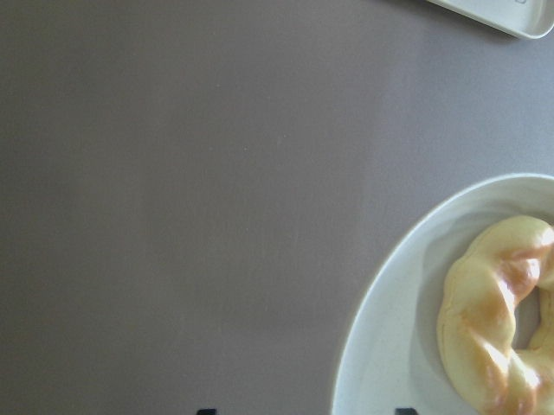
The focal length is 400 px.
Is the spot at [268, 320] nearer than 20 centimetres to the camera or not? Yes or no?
No

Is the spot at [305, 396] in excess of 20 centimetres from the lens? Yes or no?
Yes

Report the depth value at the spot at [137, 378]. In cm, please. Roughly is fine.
28 centimetres

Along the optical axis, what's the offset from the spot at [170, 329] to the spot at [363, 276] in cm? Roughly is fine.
5 centimetres

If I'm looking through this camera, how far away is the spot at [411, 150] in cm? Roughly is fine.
35 centimetres

